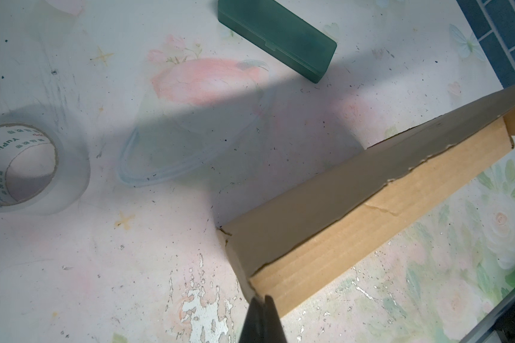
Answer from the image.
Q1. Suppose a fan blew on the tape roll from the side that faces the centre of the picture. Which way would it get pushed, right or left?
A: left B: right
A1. A

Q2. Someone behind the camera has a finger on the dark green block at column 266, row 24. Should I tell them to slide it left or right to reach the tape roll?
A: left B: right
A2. A

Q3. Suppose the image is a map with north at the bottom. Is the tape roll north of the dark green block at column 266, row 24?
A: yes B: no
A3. A

